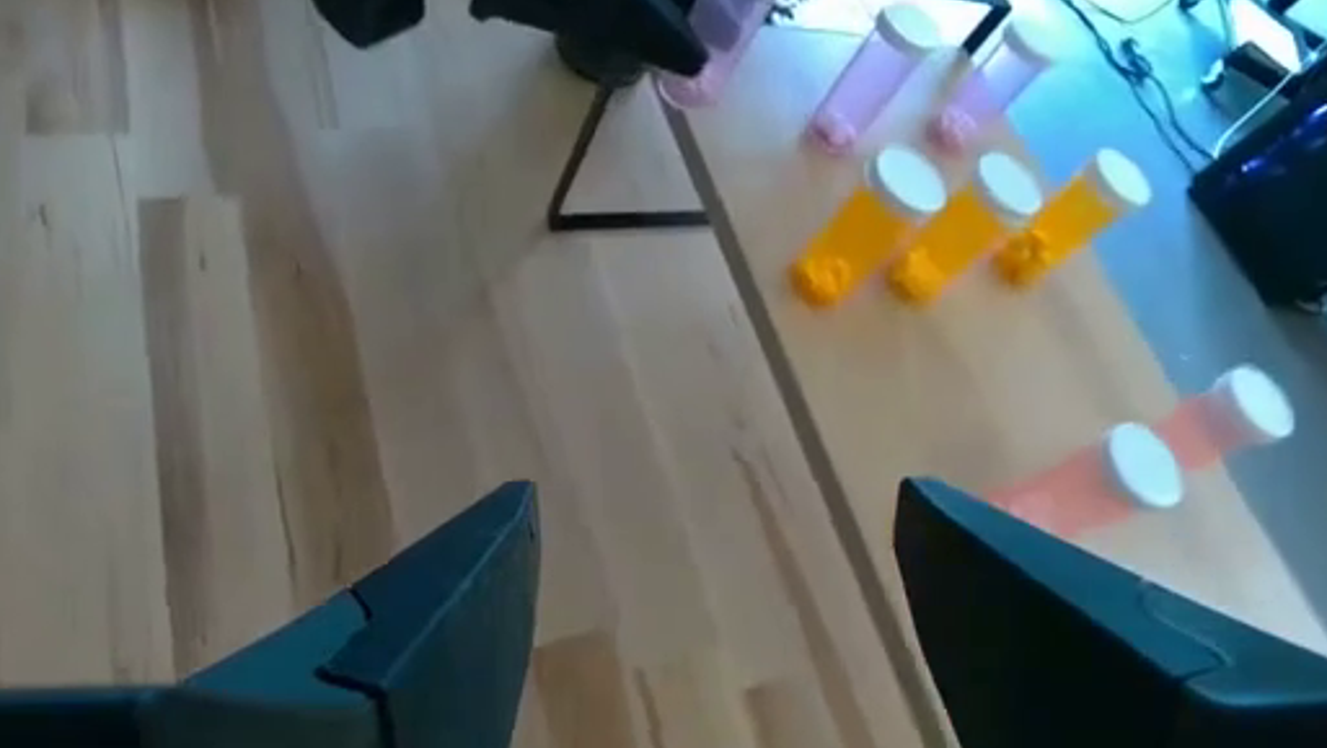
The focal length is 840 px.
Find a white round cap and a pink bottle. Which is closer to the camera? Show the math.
White round cap: pixel (904, 177), depth ~ 26.9 cm
Pink bottle: pixel (904, 40), depth ~ 32.1 cm
Compare the depths: 26.9 < 32.1
Closer: white round cap
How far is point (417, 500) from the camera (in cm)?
37.6
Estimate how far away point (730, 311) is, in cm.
49.9
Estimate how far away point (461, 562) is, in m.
0.080
